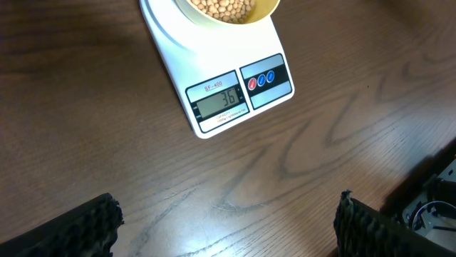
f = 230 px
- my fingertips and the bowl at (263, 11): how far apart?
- 21.3 cm
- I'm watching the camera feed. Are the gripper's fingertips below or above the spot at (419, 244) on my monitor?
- above
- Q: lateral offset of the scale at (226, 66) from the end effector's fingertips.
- left: 0.4 cm
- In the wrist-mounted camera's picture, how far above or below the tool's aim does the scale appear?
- up: 1.7 cm
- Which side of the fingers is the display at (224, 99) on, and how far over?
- left: 0.7 cm
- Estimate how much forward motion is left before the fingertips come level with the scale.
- 20.7 cm
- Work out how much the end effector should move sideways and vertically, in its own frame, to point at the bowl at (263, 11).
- right: 3.5 cm and up: 7.6 cm
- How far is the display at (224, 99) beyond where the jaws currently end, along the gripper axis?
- 19.1 cm
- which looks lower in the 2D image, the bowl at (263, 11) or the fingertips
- the fingertips
